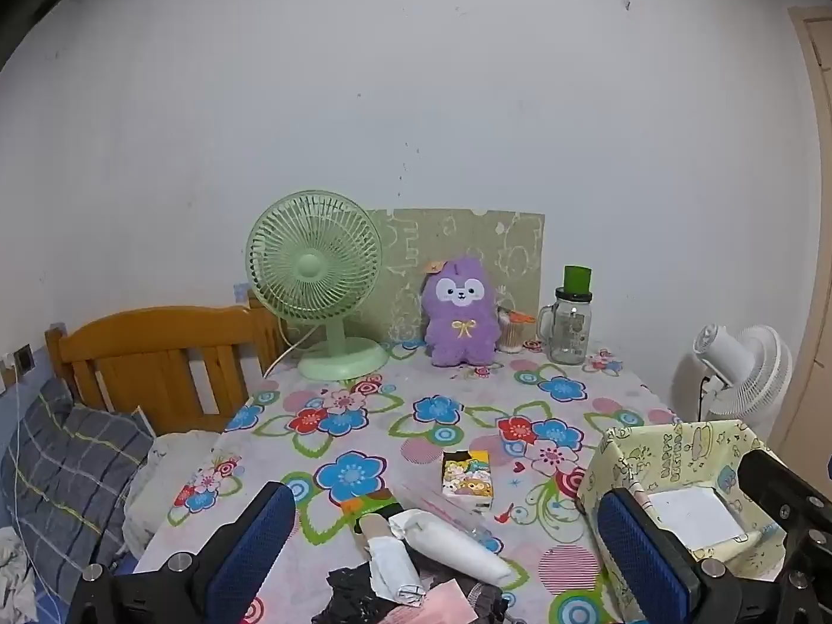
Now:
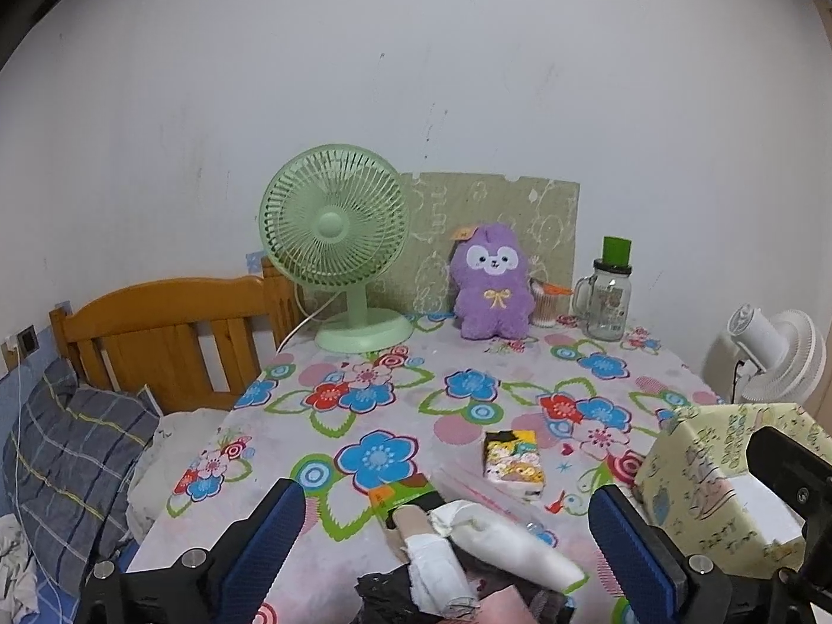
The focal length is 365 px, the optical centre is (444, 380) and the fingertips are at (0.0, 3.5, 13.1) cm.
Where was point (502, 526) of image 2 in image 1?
[445, 529]
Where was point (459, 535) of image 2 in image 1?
[410, 537]
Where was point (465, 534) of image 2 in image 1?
[413, 535]
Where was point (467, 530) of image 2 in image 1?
[414, 531]
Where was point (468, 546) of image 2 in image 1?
[416, 545]
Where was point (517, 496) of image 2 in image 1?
[468, 508]
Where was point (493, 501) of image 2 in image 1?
[445, 511]
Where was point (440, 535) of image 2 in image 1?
[396, 537]
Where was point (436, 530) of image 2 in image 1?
[393, 533]
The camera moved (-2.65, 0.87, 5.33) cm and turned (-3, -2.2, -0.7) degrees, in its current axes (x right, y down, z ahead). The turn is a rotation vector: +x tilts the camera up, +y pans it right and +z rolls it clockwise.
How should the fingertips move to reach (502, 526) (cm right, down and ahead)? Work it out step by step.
Same point in image 1: (445, 529)
Lens distortion: too large to triangulate
Estimated depth ~ 20.0 cm
Right of the camera ~ 3.4 cm
Down from the camera ~ 8.5 cm
From the fingertips = (right, down, depth) - fingertips = (3.4, 8.5, 20.0) - (0.0, 3.5, 13.1) = (3.4, 5.0, 6.9) cm
Would the fingertips close on that exact spot? no
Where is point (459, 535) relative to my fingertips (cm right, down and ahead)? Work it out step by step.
Same point in image 1: (410, 537)
Lens distortion: too large to triangulate
Estimated depth ~ 20.9 cm
Right of the camera ~ 0.9 cm
Down from the camera ~ 9.5 cm
From the fingertips = (right, down, depth) - fingertips = (0.9, 9.5, 20.9) - (0.0, 3.5, 13.1) = (0.9, 6.0, 7.8) cm
Would the fingertips close on that exact spot? no
